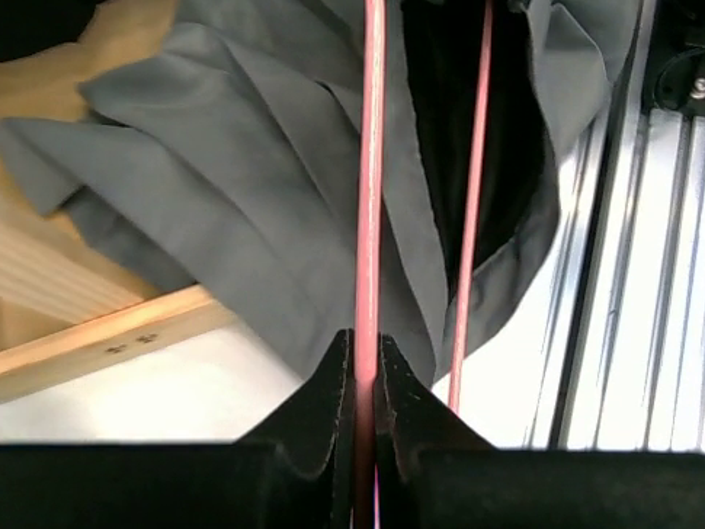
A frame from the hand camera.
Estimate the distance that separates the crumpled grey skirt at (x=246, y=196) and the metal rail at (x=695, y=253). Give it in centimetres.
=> 29.7
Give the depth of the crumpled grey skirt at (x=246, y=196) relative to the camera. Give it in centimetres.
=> 34.9
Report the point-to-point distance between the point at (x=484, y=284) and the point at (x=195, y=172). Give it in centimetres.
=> 20.2
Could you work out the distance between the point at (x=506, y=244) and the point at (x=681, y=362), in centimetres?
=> 13.3
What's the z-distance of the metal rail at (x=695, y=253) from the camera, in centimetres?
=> 36.8
